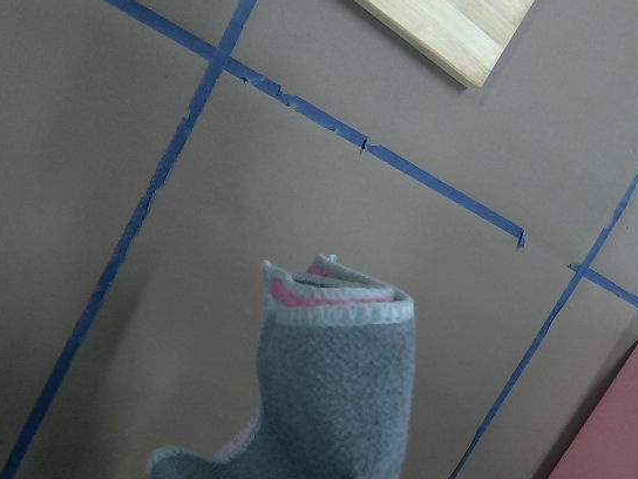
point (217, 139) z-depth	390mm.
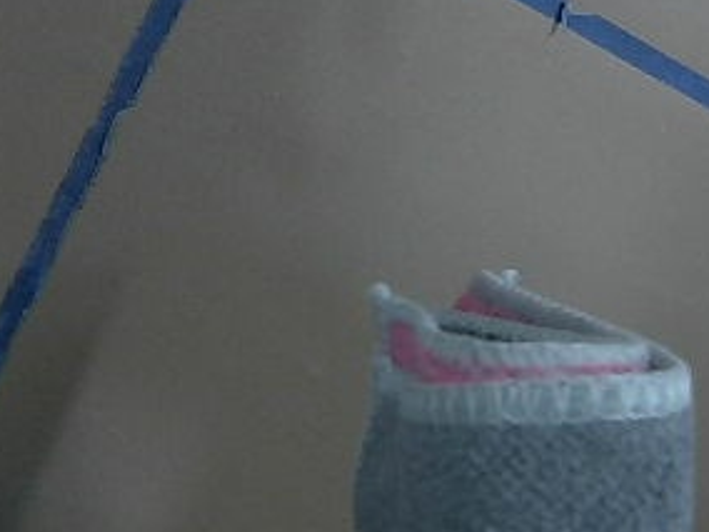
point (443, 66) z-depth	417mm.
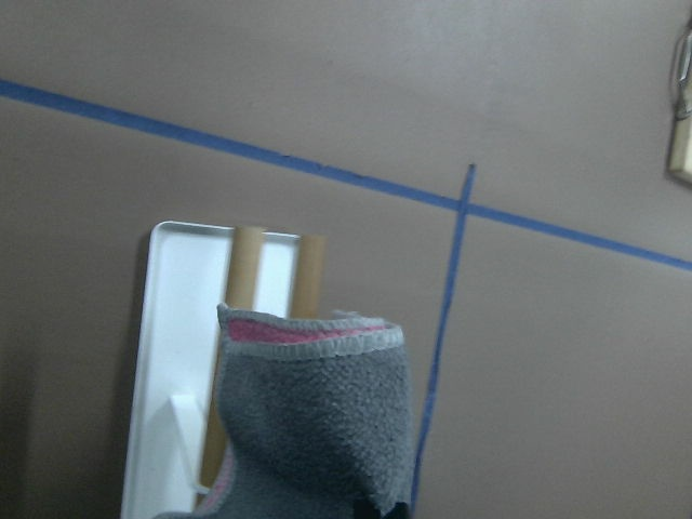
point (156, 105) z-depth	336mm.
